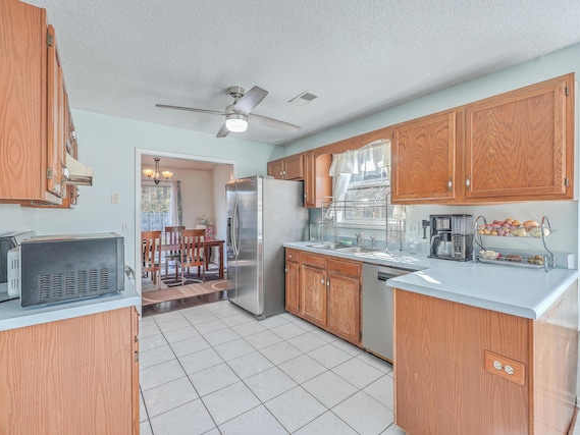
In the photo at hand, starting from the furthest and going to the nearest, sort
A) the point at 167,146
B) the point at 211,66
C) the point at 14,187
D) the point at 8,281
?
the point at 167,146 > the point at 211,66 > the point at 8,281 > the point at 14,187

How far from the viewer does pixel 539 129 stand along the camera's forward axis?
66.9 inches

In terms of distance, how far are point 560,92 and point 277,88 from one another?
1.94 metres

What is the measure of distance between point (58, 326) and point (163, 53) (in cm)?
179

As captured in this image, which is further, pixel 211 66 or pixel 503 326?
pixel 211 66

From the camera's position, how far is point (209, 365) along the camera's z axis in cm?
228

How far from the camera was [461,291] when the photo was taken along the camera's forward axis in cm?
129

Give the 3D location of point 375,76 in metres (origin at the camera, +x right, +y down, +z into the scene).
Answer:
(0.70, -1.15, 2.25)

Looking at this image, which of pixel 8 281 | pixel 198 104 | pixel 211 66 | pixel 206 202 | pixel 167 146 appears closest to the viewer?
pixel 8 281

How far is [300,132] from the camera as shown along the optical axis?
3.88 m

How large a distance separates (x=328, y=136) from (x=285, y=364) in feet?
9.04

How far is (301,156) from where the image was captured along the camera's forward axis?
11.9ft

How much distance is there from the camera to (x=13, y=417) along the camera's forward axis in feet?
3.40

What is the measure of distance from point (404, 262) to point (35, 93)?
7.47 ft

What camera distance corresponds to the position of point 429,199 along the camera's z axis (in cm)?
224

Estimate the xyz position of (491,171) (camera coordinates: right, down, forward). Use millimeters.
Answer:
(1393, -317, 1892)

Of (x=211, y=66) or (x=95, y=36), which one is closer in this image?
(x=95, y=36)

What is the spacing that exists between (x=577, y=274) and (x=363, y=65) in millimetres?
2000

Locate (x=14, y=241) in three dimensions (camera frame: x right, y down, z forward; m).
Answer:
(-1.61, 0.14, 1.63)

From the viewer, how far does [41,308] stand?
1.14 meters

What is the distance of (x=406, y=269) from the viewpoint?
206cm

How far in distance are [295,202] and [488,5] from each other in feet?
8.28
